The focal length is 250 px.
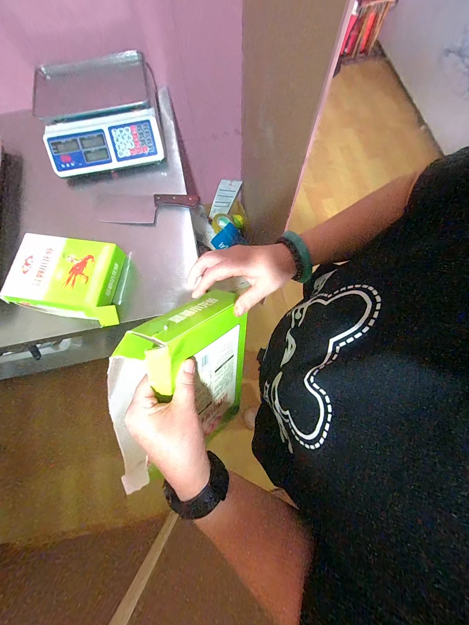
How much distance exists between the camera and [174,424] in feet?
0.732

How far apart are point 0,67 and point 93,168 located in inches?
17.68

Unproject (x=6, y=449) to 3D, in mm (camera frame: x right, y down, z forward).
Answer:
(-1004, 601, 1068)

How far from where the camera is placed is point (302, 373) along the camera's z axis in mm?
311

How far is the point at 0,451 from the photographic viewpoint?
3.484 ft

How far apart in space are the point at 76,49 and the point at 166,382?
3.491ft

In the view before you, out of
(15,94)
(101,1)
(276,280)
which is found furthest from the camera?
(15,94)

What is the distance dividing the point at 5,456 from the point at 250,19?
169.3cm

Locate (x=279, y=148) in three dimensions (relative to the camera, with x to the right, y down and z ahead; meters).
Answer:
(0.148, -0.548, 0.823)

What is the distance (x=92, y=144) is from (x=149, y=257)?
1.111ft

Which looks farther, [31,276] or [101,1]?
[101,1]

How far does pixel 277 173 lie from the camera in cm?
92.3

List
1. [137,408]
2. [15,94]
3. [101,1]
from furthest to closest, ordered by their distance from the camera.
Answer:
[15,94] > [101,1] > [137,408]

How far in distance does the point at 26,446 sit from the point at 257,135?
159.2 cm

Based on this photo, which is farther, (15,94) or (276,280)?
(15,94)

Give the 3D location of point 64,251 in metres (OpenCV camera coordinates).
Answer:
(-0.396, -0.142, 0.565)

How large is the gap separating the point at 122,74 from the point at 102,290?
669 mm

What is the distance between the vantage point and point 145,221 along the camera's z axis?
654 mm

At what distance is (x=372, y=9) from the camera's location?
5.590ft

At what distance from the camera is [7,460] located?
41.45 inches

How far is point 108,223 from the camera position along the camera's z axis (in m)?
0.669

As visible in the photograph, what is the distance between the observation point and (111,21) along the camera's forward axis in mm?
689

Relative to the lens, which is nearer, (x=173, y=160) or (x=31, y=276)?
(x=31, y=276)
